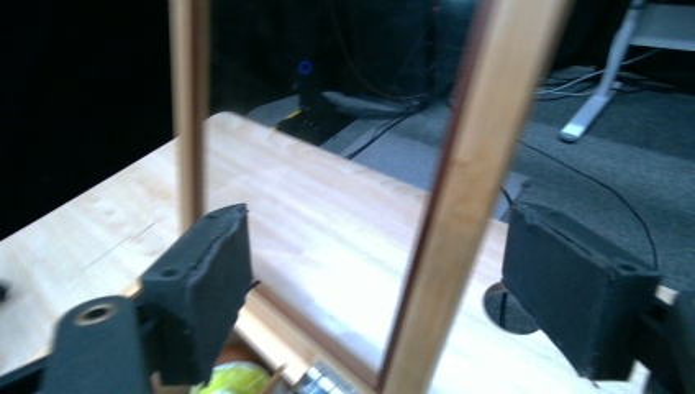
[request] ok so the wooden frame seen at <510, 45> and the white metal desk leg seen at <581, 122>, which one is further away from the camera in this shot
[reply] The white metal desk leg
